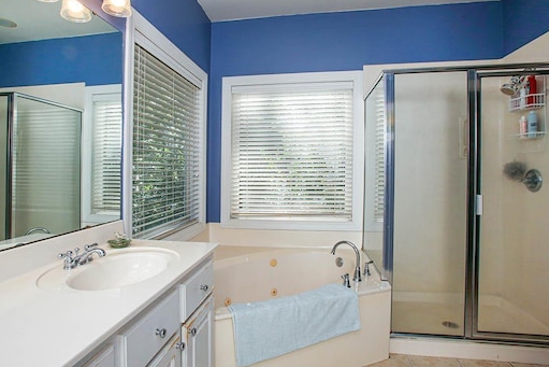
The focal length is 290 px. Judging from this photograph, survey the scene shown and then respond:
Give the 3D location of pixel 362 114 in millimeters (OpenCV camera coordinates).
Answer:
(794, -633, 2683)

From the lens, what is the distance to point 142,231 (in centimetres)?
179

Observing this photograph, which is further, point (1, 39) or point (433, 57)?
point (433, 57)

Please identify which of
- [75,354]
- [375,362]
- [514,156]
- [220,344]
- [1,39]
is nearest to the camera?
[75,354]

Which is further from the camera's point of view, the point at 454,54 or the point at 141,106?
the point at 454,54

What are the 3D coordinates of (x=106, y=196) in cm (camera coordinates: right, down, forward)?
(-85, 6, 144)

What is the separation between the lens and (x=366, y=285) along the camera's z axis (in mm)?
2047

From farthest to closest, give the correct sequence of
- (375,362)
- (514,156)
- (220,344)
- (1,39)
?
(514,156), (375,362), (220,344), (1,39)

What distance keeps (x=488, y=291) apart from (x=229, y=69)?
9.18 ft

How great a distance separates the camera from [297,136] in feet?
9.04

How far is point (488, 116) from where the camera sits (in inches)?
89.5

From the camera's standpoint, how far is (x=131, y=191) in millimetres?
1590

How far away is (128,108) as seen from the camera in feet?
4.98

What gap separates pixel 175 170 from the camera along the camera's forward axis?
7.32 ft

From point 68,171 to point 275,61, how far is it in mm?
2057

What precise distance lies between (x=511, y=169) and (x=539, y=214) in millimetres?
369

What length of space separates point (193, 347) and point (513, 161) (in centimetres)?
260

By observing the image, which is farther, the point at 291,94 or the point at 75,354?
the point at 291,94

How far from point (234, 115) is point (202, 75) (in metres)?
0.47

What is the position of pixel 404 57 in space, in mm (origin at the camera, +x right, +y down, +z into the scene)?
(1155, -1131, 2627)

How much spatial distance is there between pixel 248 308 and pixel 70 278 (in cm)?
94

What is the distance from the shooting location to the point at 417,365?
200 centimetres

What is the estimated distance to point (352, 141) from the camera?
2712 mm
